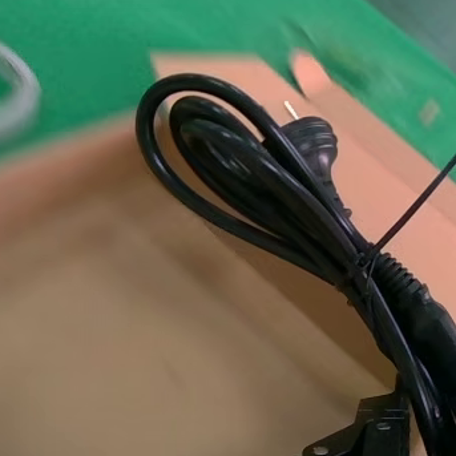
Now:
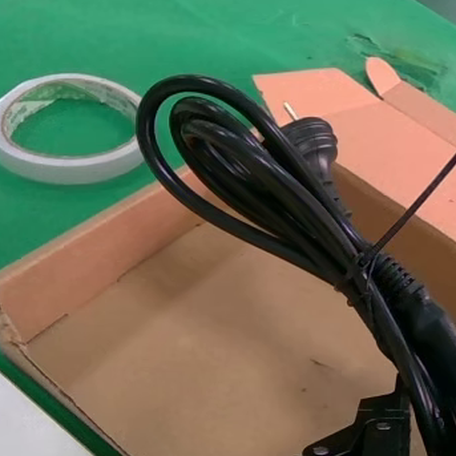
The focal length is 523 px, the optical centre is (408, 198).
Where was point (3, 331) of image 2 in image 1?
out of view
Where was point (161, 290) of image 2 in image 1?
[0, 276]
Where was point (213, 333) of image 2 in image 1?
[53, 329]
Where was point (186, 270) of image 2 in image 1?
[37, 257]
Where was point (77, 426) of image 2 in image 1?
out of view
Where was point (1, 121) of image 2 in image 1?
out of view
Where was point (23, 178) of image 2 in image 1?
out of view
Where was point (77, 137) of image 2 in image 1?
out of view
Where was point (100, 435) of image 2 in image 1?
out of view
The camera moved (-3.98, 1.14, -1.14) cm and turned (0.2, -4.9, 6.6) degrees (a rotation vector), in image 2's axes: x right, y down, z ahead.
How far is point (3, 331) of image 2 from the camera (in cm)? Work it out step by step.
Same point in image 1: out of view, so can't triangulate
Depth by eye: about 22.2 cm
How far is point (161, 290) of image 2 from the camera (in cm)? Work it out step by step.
Same point in image 1: (0, 276)
Lens distortion: too large to triangulate
Depth by eye: about 28.5 cm
